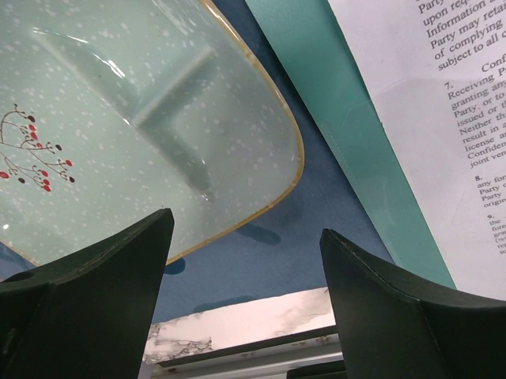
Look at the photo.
Prompt: Please estimate how far the pale mint plate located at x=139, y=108 lies ahead of the gripper tips along its pointing axis. In mm, please. Use a full sentence.
Response: The approach-axis offset between the TCP and the pale mint plate is 42 millimetres.

Prompt: Should the hand be moved left or right to match up with the pale mint plate? Use a full sentence.
Response: Horizontally, the pale mint plate is offset from the gripper to the left.

